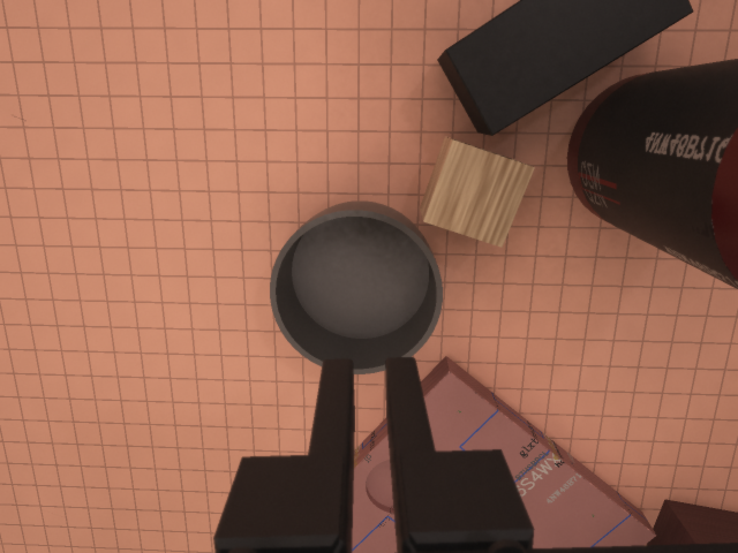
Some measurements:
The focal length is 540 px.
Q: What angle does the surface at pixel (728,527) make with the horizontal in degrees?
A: 90
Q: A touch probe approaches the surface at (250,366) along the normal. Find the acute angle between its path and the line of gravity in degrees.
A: 0
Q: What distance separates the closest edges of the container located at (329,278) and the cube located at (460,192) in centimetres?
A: 0.6
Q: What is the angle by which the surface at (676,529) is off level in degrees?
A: 90
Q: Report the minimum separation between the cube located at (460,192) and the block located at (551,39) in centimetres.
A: 0.6
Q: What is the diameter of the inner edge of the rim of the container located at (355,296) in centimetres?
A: 6.9
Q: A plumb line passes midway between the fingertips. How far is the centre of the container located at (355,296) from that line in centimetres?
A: 1.3
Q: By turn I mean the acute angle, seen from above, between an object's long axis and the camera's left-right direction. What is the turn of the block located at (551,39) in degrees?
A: 32
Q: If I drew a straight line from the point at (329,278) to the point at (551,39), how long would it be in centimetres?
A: 13.9
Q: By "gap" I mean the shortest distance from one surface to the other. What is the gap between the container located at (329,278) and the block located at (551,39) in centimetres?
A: 4.8
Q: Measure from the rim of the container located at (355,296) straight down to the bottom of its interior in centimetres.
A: 3.1
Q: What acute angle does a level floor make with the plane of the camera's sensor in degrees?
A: 17
